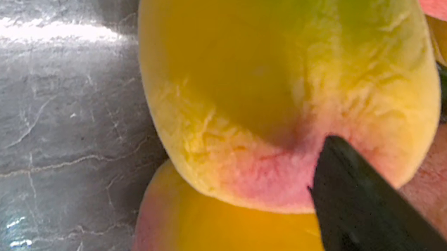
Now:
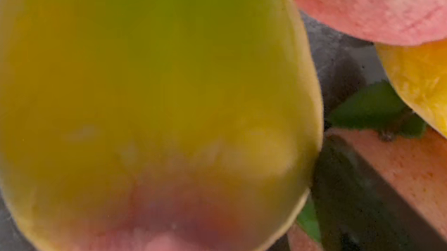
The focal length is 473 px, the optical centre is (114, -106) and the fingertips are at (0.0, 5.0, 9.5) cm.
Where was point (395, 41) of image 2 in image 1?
out of view
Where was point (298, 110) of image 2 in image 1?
[422, 73]
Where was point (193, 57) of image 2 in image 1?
[350, 22]
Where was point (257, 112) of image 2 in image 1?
[396, 67]
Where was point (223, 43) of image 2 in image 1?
[373, 12]
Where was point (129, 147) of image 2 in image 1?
[297, 84]
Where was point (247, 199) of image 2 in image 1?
[387, 138]
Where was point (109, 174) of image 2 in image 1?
[278, 107]
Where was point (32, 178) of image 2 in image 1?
[208, 106]
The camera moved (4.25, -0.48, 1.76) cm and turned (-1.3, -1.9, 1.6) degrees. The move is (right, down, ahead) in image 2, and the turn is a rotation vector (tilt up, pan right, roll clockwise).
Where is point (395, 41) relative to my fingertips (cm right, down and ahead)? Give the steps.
Match in image 1: out of view, so can't triangulate
Depth by eye ≈ 11.4 cm
Right of the camera ≈ 6.8 cm
Down from the camera ≈ 3.3 cm
Offset = (right, down, depth) − fingertips = (6.8, 3.3, 11.4) − (0.0, 5.0, 9.5) = (6.8, -1.7, 1.9) cm
Between the fingers? no
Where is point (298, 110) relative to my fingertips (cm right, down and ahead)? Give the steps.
Match in image 1: (422, 73)
Lens distortion: small
Corrected for the turn = (422, 73) rotated by (1.3, 1.9, -1.6) degrees = (447, 56)
Disparity in x = 447 − 298 = 149 px
Pixels from centre = 447 − 114 = 333 px
Depth = (focal length × move right − pixels from centre × move ahead) / disparity = (473 × 4.25 − 333 × 1.76) / 149 = (2010.25 − 586.08) / 149 = 1424.17 / 149 = 9.6 cm
Right of the camera ≈ 3.7 cm
Down from the camera ≈ 4.1 cm
Offset = (right, down, depth) − fingertips = (3.7, 4.1, 9.6) − (0.0, 5.0, 9.5) = (3.7, -0.9, 0.1) cm
Between the fingers? maybe
